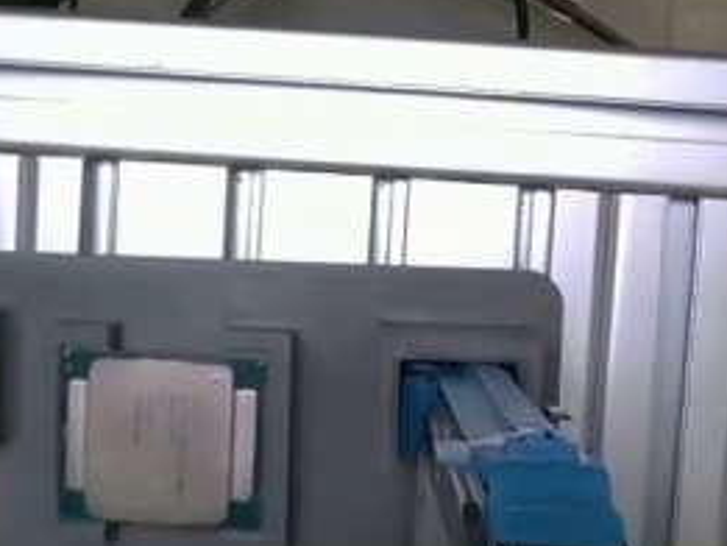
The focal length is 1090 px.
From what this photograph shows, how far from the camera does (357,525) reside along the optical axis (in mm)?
292

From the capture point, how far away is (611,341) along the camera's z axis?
0.29 m

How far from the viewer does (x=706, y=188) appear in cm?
29.1

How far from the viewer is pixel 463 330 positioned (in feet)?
0.94

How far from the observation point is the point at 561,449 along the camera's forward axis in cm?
16.4

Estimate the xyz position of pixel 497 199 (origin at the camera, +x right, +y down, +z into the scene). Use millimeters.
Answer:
(37, -20, 295)

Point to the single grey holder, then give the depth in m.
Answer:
(330, 410), 0.290 m

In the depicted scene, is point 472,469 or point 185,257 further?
point 185,257

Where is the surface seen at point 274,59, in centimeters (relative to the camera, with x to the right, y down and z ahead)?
(-2.4, -5.7, 29.5)

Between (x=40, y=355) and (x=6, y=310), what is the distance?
0.048ft

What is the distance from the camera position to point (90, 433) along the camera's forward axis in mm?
282

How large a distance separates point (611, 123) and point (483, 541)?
17.3 cm

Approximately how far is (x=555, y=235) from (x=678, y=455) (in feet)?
0.23

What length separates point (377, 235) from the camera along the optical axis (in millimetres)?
297

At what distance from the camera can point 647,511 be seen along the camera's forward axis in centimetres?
29.7

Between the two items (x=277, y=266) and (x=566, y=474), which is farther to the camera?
(x=277, y=266)

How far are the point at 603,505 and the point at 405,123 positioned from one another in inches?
6.42
